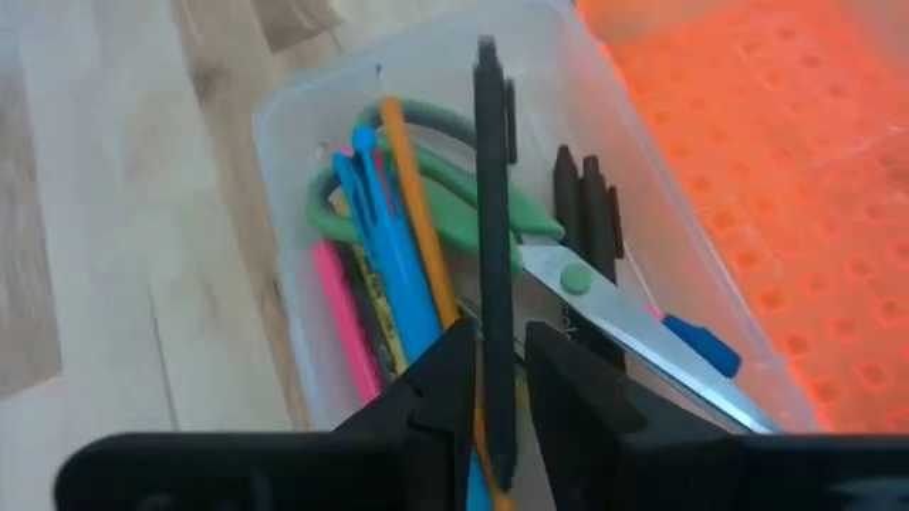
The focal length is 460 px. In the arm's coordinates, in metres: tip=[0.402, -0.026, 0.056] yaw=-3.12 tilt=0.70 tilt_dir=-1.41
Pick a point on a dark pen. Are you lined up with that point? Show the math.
Dark pen: pixel (492, 213)
Where the gripper would land if it went straight down: (500, 339)
Offset right in the picture ≈ -0.001 m
Offset up in the picture ≈ 0.031 m
Picture right, in the arm's axes = (cos(yaw), sin(yaw)) = (cos(-3.12), sin(-3.12)) = (-1.000, -0.022)
Picture up, in the arm's axes = (-sin(yaw), cos(yaw)) = (0.022, -1.000)
Move = offset right × picture right + offset up × picture up = -0.001 × (-1.000, -0.022) + 0.031 × (0.022, -1.000) = (0.002, -0.031) m
Target = tip + move = (0.402, -0.026) + (0.002, -0.031) = (0.404, -0.057) m
Distance to move = √(0.002² + (-0.031)²) = 0.031 m
Lined up (within 0.02 m)? 0.031 ≥ 0.02, so no
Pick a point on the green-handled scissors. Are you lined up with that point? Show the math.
Green-handled scissors: pixel (524, 227)
Where the gripper would land if it went straight down: (500, 339)
Offset right in the picture ≈ 0.008 m
Offset up in the picture ≈ 0.045 m
Picture right, in the arm's axes = (cos(yaw), sin(yaw)) = (cos(-3.12), sin(-3.12)) = (-1.000, -0.022)
Picture up, in the arm's axes = (-sin(yaw), cos(yaw)) = (0.022, -1.000)
Move = offset right × picture right + offset up × picture up = 0.008 × (-1.000, -0.022) + 0.045 × (0.022, -1.000) = (-0.007, -0.045) m
Target = tip + move = (0.402, -0.026) + (-0.007, -0.045) = (0.395, -0.071) m
Distance to move = √((-0.007)² + (-0.045)²) = 0.046 m
Lined up (within 0.02 m)? 0.046 ≥ 0.02, so no
